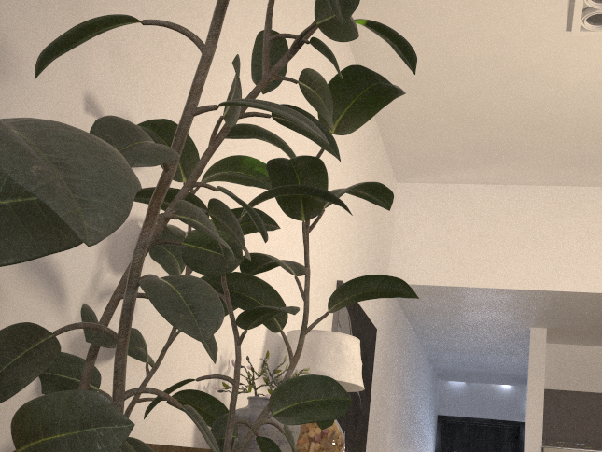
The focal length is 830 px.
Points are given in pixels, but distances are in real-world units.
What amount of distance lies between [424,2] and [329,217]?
46.4 inches

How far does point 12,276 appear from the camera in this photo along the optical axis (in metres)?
1.71

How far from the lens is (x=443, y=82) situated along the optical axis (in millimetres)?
4947

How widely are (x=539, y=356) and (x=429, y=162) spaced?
2145mm

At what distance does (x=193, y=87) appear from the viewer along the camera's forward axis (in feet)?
3.40

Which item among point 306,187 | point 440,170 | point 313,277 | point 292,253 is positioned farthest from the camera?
point 440,170

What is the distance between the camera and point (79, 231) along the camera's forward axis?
0.46m

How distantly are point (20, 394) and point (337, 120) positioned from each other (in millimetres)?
883

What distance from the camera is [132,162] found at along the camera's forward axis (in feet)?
2.86

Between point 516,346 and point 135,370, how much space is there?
630 cm

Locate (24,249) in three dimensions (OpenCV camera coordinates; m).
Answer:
(-0.22, 0.02, 0.66)

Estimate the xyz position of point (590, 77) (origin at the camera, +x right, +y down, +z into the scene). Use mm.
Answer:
(1637, -841, 4678)

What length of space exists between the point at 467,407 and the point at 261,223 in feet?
30.5

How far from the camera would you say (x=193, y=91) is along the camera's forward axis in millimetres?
1038

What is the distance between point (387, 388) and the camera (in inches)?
252

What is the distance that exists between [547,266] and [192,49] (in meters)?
4.11

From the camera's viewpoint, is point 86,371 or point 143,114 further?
point 143,114

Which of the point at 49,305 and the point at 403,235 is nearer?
the point at 49,305

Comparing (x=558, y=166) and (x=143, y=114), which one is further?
(x=558, y=166)

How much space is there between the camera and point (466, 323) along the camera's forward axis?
23.7ft

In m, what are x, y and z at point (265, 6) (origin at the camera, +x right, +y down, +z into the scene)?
(-0.13, -0.84, 3.24)

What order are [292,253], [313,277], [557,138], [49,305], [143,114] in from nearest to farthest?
[49,305]
[143,114]
[292,253]
[313,277]
[557,138]

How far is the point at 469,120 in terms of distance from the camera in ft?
17.6
